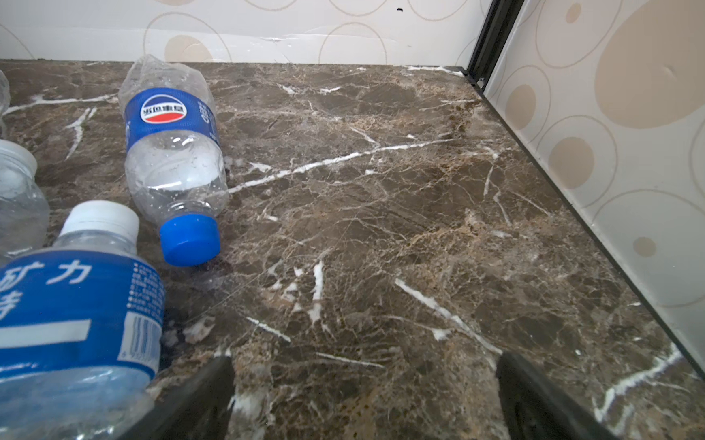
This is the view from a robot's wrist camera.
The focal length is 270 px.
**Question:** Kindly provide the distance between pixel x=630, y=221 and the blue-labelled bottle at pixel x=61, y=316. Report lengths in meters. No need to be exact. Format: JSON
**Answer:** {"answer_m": 0.40}

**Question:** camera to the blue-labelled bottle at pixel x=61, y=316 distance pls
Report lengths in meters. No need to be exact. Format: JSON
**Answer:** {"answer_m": 0.11}

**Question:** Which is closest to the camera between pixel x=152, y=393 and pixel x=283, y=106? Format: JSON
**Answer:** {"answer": "pixel x=152, y=393"}

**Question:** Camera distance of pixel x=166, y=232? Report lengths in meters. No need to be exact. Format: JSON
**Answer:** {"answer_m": 0.16}

